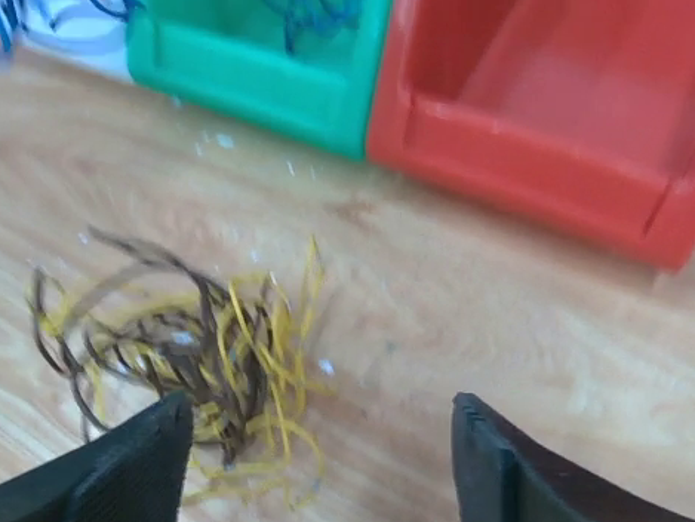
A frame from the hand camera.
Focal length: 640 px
**Left or right: where is the red bin at (583, 89) relative to the jaws? Tell me briefly.**
Looks like right.

**How far from the camera would you say the red bin at (583, 89) is? Answer in a sentence.**
I'd say 10.6 in.

